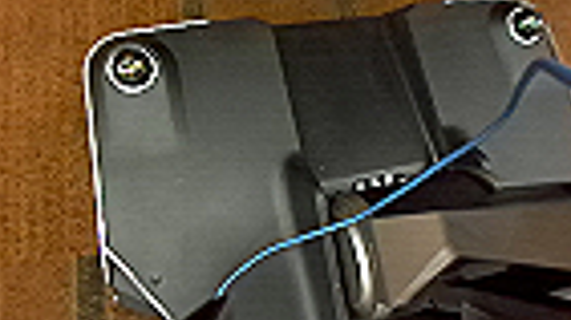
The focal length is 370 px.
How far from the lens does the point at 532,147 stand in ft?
1.641

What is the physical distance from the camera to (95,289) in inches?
25.24

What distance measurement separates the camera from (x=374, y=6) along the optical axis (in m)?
0.801

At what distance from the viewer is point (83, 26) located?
0.669 meters

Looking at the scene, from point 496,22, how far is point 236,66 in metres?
0.381

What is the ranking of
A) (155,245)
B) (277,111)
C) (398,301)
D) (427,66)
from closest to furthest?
(398,301), (155,245), (277,111), (427,66)

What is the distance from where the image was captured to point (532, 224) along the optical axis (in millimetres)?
190

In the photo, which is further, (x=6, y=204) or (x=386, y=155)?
(x=6, y=204)

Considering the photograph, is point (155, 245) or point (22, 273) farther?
point (22, 273)

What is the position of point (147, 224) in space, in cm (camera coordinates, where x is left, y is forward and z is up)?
(14.6, 38.8, -6.9)

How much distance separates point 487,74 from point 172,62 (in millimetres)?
420

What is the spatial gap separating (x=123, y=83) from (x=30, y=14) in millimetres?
416

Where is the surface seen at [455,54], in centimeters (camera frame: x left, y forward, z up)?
(-23.3, 50.2, 14.5)

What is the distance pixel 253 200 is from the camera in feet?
1.337

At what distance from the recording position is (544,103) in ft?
1.698

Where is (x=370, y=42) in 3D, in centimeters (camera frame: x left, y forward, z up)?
(-12.2, 52.4, 16.9)

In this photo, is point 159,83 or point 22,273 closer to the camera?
point 159,83

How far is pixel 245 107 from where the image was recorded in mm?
432

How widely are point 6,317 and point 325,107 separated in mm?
636

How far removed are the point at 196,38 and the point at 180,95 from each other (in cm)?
7.6

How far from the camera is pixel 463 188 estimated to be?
367 millimetres

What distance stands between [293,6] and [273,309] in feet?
1.996

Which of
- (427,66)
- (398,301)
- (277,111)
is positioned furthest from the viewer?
(427,66)
